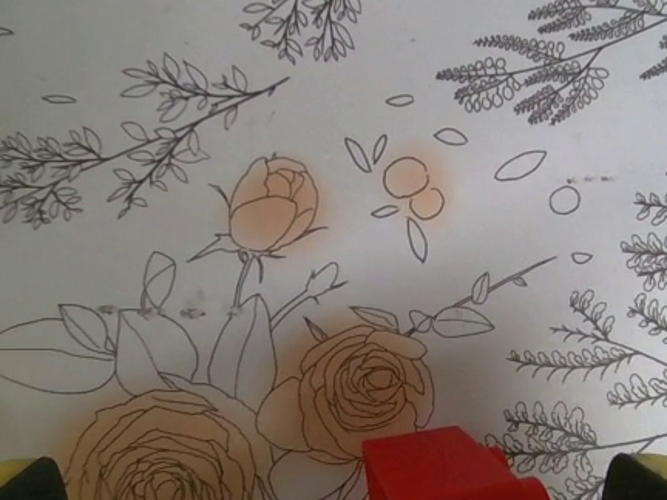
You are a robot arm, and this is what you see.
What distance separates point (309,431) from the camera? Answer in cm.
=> 11.4 centimetres
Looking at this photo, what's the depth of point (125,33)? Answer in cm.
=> 11.2 centimetres
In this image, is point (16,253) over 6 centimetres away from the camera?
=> yes
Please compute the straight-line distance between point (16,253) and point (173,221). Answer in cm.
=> 2.9 centimetres
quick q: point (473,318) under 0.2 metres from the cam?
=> yes
